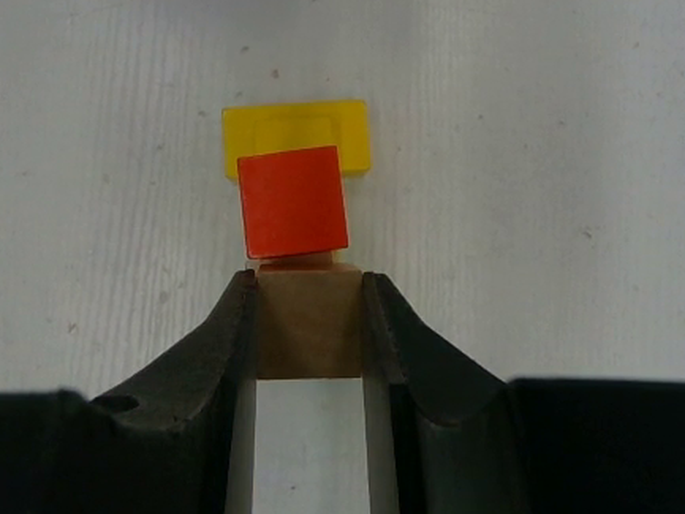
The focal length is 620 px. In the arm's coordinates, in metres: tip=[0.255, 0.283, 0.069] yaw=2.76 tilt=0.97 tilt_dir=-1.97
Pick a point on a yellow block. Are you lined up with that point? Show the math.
Yellow block: pixel (269, 128)
Where the gripper would land if lowered straight down: (316, 272)
Error right in the picture ≈ -0.014 m
Error up in the picture ≈ 0.046 m
Picture right, in the arm's axes = (cos(yaw), sin(yaw)) = (cos(2.76), sin(2.76)) = (-0.928, 0.372)
Picture up, in the arm's axes = (-sin(yaw), cos(yaw)) = (-0.372, -0.928)
Move = error right · picture right + error up · picture up = -0.014 · (-0.928, 0.372) + 0.046 · (-0.372, -0.928) = (-0.004, -0.048) m
New position = tip + move = (0.255, 0.283) + (-0.004, -0.048) = (0.251, 0.235) m
Distance to move = √((-0.004)² + (-0.048)²) = 0.048 m
Lined up (within 0.02 m)? 0.048 ≥ 0.02, so no
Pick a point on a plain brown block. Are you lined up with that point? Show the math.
Plain brown block: pixel (307, 306)
Where the gripper would land if lowered straight down: (316, 272)
Error right in the picture ≈ -0.001 m
Error up in the picture ≈ -0.007 m
Picture right, in the arm's axes = (cos(yaw), sin(yaw)) = (cos(2.76), sin(2.76)) = (-0.928, 0.372)
Picture up, in the arm's axes = (-sin(yaw), cos(yaw)) = (-0.372, -0.928)
Move = error right · picture right + error up · picture up = -0.001 · (-0.928, 0.372) + (-0.007) · (-0.372, -0.928) = (0.004, 0.006) m
New position = tip + move = (0.255, 0.283) + (0.004, 0.006) = (0.259, 0.289) m
Distance to move = √(0.004² + 0.006²) = 0.007 m
Lined up (within 0.02 m)? 0.007 < 0.02, so yes
